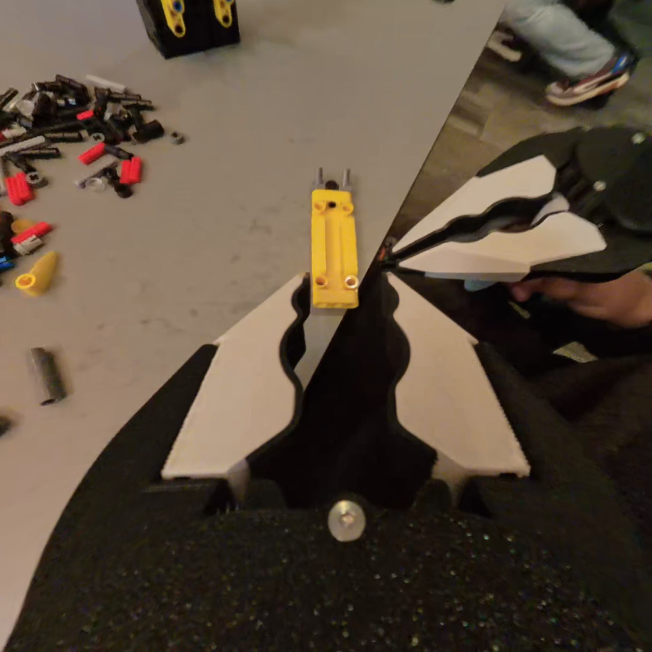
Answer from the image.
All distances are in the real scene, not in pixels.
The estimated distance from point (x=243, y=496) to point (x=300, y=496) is 0.09 metres.
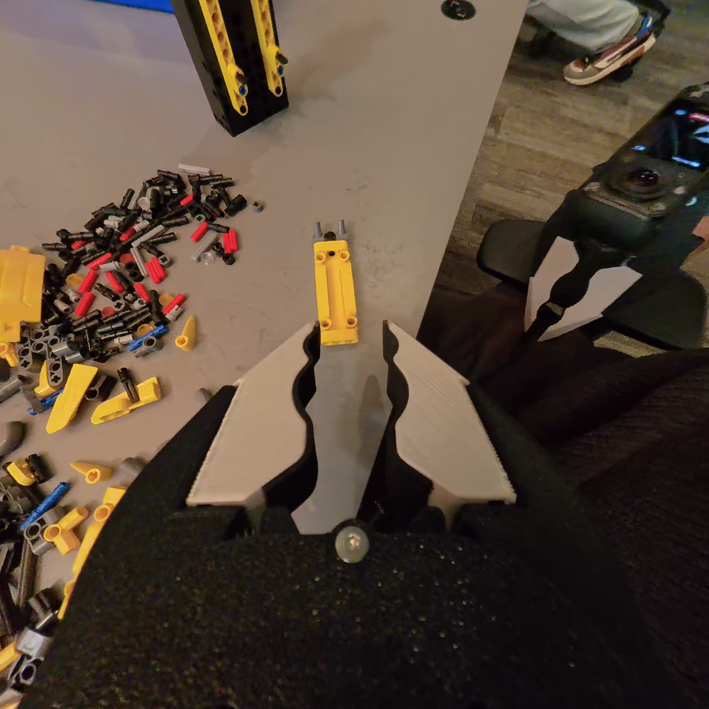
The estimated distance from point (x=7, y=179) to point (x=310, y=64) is 0.26 metres.
